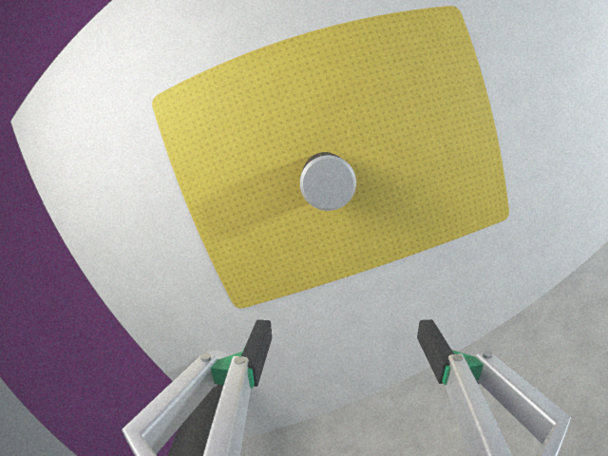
The can — left of the gripper or not? Return a boolean. true
what's the in-plane offset to the spot at (413, 193) from the tool tip's line
Answer in inches. Tell me briefly. Move the gripper 5.5 in right and 1.4 in up.
Move the end effector until it points at the spot at (272, 207) — how far in each direction, sideways and vertical? Answer in inches. Tell me briefly. It needs 4.1 in left and 0.5 in up.
What's the remaining forward stroke to the can? Answer in inches. Tell me briefly. Roughly 10.1 in.
Question for the scene: gripper goes 22 in ahead in its facing direction — is the spot at (413, 193) still beyond it? Return a boolean. false
Does the hand have to go higher or lower in its camera image to point at the can? Tell me briefly. Up.
